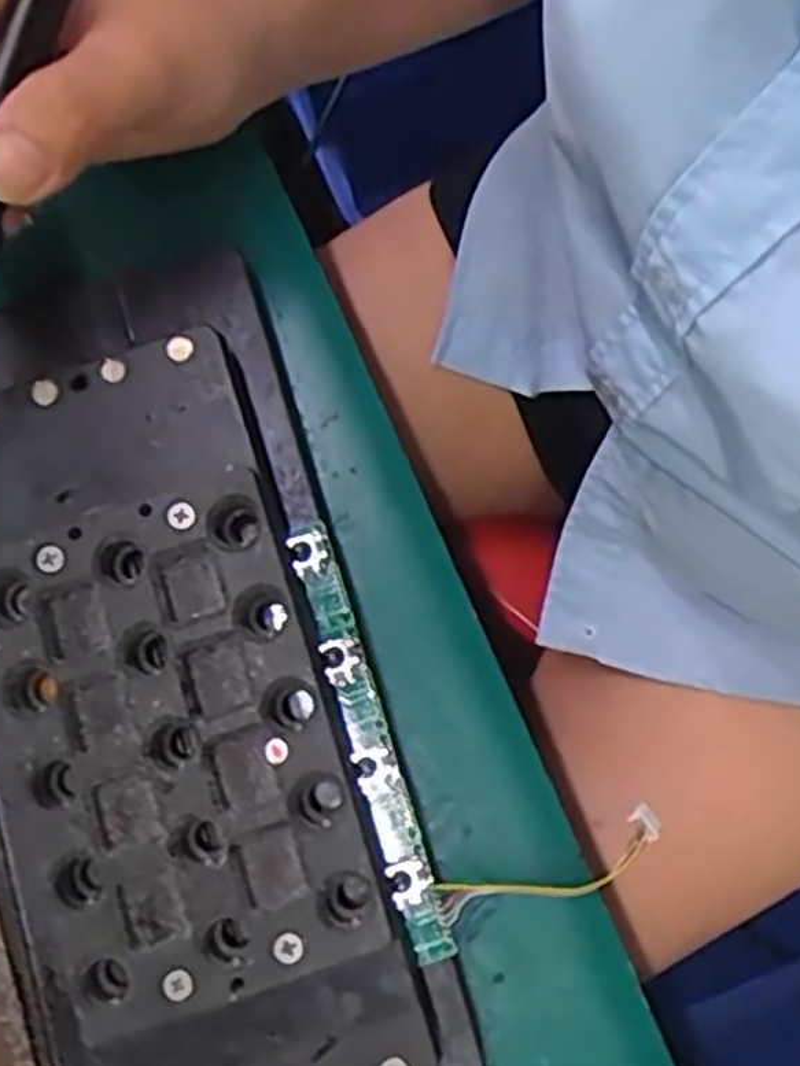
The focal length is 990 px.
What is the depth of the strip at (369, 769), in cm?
26.6
